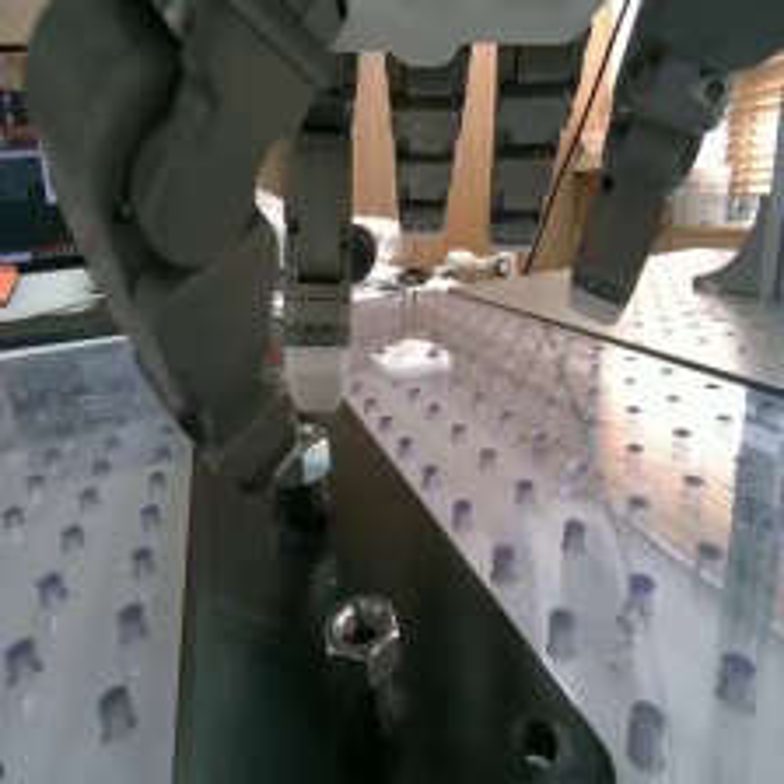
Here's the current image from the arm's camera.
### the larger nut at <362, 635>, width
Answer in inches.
About 0.5 in, judging by the image.

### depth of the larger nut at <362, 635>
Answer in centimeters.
I'd say 8.9 cm.

